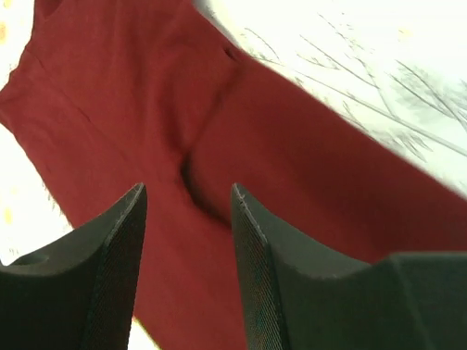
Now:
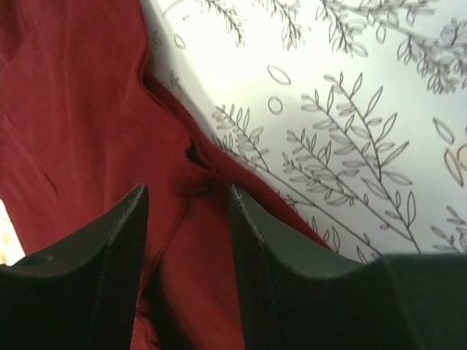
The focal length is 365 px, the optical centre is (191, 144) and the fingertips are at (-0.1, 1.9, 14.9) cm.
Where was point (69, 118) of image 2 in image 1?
[114, 53]
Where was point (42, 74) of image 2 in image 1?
[84, 22]
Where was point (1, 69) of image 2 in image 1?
[38, 24]
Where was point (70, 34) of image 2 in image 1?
out of view
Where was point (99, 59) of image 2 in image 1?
[149, 0]
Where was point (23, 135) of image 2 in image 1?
[56, 79]
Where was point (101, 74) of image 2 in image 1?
[150, 12]
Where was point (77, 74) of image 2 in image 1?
[125, 14]
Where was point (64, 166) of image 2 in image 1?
[101, 97]
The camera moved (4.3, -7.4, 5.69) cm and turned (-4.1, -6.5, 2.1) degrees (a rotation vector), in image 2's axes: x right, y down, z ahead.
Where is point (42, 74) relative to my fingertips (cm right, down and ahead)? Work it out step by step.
In image 1: (84, 22)
Lens distortion: small
Without the rotation = (84, 22) rotated by (4.1, 6.5, -2.1) degrees = (121, -1)
Disparity in x = 121 - 42 = 79 px
Pixels from centre = 121 - 191 = -70 px
Depth = (focal length * move right - pixels from centre * move ahead) / disparity = (365 * 4.3 - (-70) * 5.69) / 79 = (1569.5 - (-398.3)) / 79 = 1967.8 / 79 = 24.9 cm
Right of the camera = (x - centre x) * depth / focal length = (42 - 191) * 24.9 / 365 = -10.2 cm
Down from the camera = (y - centre y) * depth / focal length = (74 - 144) * 24.9 / 365 = -4.8 cm
Offset = (right, down, depth) - fingertips = (-10.2, -4.8, 24.9) - (-0.1, 1.9, 14.9) = (-10.1, -6.7, 10.0) cm
Between the fingers? no
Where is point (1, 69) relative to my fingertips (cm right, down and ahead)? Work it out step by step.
In image 1: (38, 24)
Lens distortion: small
Without the rotation = (38, 24) rotated by (4.1, 6.5, -2.1) degrees = (77, 5)
Disparity in x = 77 - 1 = 76 px
Pixels from centre = 77 - 191 = -114 px
Depth = (focal length * move right - pixels from centre * move ahead) / disparity = (365 * 4.3 - (-114) * 5.69) / 76 = (1569.5 - (-648.66)) / 76 = 2218.16 / 76 = 29.2 cm
Right of the camera = (x - centre x) * depth / focal length = (1 - 191) * 29.2 / 365 = -15.2 cm
Down from the camera = (y - centre y) * depth / focal length = (69 - 144) * 29.2 / 365 = -6.0 cm
Offset = (right, down, depth) - fingertips = (-15.2, -6.0, 29.2) - (-0.1, 1.9, 14.9) = (-15.1, -7.9, 14.3) cm
Between the fingers? no
